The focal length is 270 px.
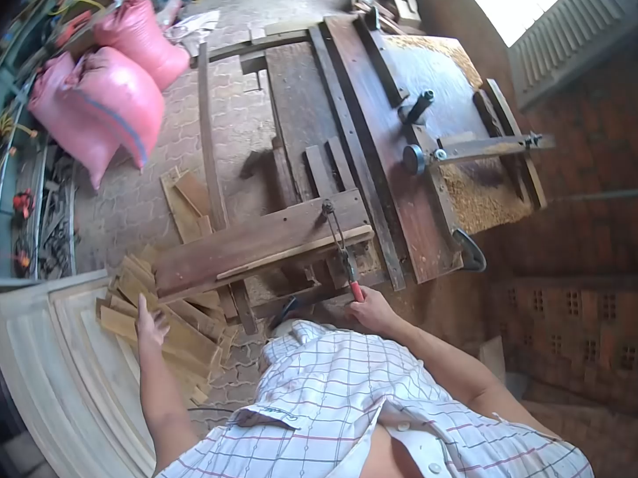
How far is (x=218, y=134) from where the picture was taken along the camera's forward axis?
4.758ft

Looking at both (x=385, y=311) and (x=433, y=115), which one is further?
(x=433, y=115)

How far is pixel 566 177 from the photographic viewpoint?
91.3cm

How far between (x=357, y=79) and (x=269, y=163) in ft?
2.676

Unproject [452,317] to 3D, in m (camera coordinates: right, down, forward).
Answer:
(0.776, 0.469, 1.415)

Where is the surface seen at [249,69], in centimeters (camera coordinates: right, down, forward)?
(-26.5, -59.2, 79.8)

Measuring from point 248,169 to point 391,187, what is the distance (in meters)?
0.980

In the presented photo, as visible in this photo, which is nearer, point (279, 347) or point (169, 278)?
point (279, 347)

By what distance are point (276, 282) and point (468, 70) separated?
1276 millimetres

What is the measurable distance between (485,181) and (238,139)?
1.299m

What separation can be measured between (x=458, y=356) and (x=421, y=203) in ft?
1.339

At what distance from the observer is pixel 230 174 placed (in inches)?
56.31

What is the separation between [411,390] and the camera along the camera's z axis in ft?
0.872

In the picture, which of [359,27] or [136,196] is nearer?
[359,27]

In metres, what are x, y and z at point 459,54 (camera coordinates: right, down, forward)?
(0.510, -0.724, 0.759)

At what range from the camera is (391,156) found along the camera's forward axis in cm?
66.9

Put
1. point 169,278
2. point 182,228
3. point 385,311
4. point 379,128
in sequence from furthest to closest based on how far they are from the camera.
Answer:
point 182,228 → point 379,128 → point 169,278 → point 385,311

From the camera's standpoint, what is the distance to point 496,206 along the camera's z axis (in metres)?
0.689

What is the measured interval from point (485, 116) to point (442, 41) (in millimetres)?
371

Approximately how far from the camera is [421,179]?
66.5 centimetres

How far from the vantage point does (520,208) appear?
685 millimetres

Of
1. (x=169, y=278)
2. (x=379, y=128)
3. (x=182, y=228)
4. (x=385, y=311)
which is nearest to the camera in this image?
(x=385, y=311)

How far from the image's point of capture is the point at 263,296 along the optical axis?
1360 millimetres
